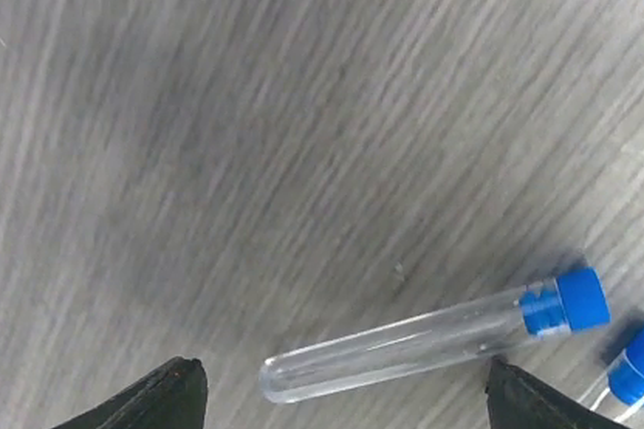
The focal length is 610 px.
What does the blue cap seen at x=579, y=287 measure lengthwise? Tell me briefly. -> Best guess, 1.3 centimetres.
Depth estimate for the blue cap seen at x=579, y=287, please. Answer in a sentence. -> Its depth is about 13.1 centimetres.
